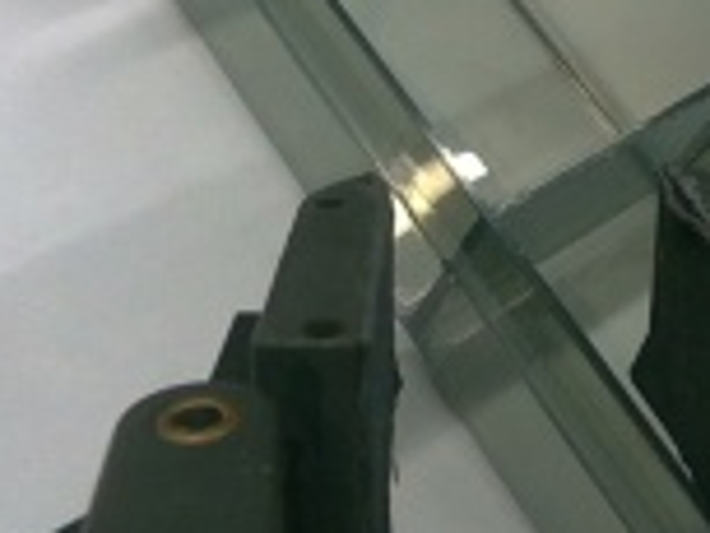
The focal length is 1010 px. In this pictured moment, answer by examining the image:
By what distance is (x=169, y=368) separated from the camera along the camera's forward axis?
0.411 feet

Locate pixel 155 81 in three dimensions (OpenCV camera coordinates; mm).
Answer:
(-27, -26, 140)

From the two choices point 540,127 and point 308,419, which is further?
point 540,127

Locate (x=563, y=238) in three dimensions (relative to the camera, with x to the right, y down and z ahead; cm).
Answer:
(2.5, -0.3, 11.9)

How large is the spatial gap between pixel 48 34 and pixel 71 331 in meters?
0.04

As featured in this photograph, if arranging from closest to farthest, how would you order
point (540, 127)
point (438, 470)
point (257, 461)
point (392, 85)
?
point (257, 461) → point (392, 85) → point (438, 470) → point (540, 127)

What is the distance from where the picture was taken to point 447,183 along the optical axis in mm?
83

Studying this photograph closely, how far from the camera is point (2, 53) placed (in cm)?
13.7

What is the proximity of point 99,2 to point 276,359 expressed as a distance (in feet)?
0.29

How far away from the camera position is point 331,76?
0.305ft

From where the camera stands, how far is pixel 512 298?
82 millimetres

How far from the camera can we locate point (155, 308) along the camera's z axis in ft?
0.42

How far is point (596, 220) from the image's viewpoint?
122mm

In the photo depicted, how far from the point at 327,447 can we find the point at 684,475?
0.03m

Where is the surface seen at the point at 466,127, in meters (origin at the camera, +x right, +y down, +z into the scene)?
(0.016, -0.020, 0.144)

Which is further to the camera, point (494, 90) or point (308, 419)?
point (494, 90)

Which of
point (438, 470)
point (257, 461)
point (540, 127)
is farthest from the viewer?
point (540, 127)

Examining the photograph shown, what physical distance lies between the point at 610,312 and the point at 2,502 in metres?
0.07

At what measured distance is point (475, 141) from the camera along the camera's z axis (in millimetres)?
143

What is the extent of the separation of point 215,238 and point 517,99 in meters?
0.05

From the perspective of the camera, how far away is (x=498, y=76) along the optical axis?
14.8 centimetres

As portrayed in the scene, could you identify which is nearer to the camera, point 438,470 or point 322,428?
point 322,428
